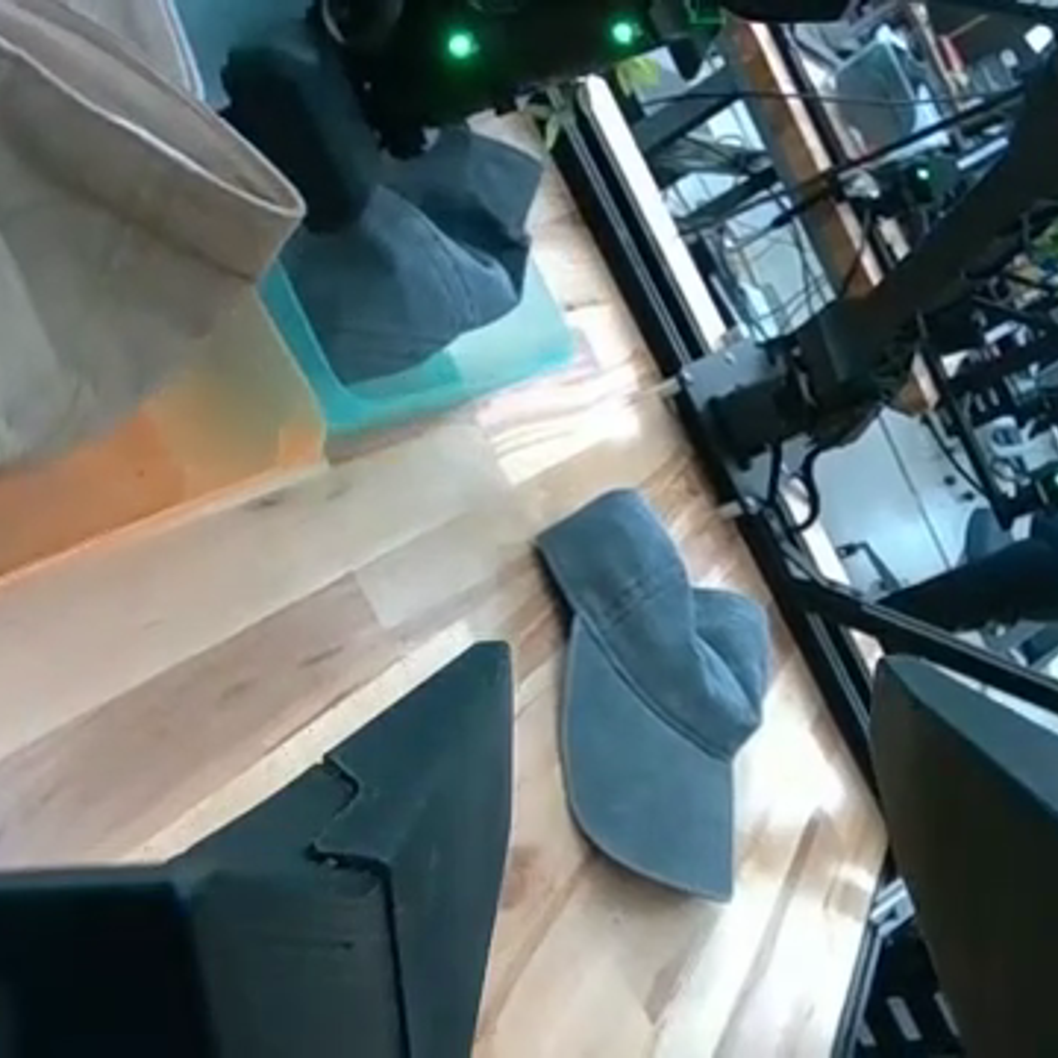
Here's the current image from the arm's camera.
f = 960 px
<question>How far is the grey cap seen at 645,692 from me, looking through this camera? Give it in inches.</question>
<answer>about 20.4 inches</answer>
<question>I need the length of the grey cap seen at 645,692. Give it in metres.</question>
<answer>about 0.218 metres</answer>
